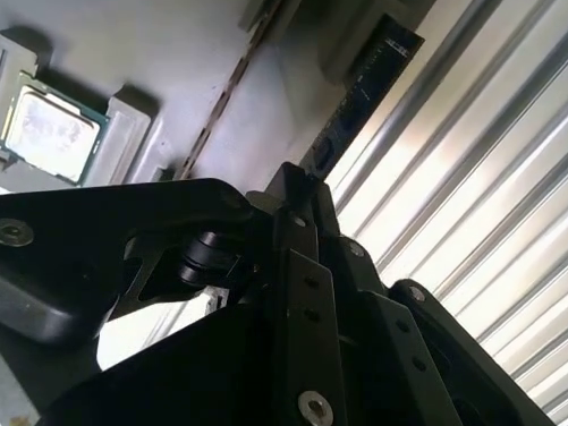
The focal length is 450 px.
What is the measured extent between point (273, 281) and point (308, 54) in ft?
0.374

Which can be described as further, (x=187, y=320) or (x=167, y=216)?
(x=187, y=320)

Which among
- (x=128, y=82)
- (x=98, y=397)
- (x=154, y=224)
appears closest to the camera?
(x=98, y=397)

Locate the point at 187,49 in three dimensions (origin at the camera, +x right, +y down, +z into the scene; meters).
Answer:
(-0.038, -0.064, 0.174)

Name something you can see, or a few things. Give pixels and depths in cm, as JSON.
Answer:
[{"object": "table", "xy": [507, 163], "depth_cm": 20.4}, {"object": "ram stick", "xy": [355, 103], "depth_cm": 13.6}, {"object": "processor chip", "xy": [52, 131], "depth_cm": 17.8}, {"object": "holder", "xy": [125, 130], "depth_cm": 18.1}]

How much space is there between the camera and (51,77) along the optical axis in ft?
0.587

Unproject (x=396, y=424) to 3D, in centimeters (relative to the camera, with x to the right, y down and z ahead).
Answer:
(1.8, 3.3, 7.1)

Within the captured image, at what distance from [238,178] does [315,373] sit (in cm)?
14.0

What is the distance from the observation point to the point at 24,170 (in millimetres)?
197

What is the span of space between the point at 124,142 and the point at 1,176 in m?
0.066

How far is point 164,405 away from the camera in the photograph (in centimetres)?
6.3

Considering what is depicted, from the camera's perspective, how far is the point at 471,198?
0.700 feet

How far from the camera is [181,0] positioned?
165 millimetres

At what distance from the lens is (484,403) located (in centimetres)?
9.0

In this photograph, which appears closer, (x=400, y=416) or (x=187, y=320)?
(x=400, y=416)

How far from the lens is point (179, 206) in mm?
103

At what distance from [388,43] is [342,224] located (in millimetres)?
107

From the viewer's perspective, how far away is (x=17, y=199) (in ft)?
0.271
